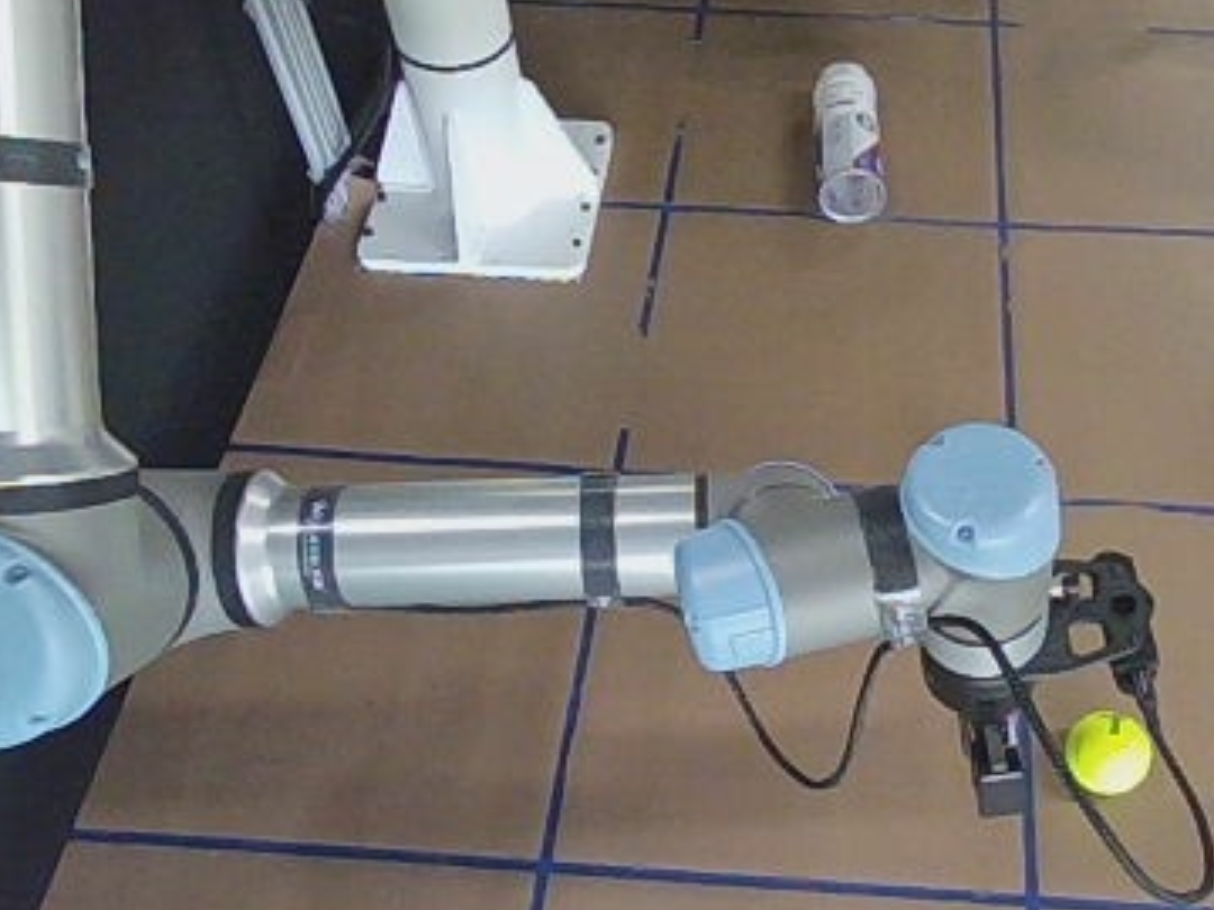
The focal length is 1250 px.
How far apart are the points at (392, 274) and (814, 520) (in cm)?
95.1
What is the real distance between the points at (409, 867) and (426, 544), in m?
0.413
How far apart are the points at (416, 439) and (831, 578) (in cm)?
78.5
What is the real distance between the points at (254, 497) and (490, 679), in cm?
42.7
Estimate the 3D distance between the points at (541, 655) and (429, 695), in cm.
10.3
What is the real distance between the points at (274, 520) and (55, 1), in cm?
28.7
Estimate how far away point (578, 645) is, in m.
1.140
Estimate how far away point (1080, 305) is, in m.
1.393
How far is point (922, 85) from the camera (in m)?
1.615
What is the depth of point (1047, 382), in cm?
132.2
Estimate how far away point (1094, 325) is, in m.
1.371
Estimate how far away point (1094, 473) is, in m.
1.253
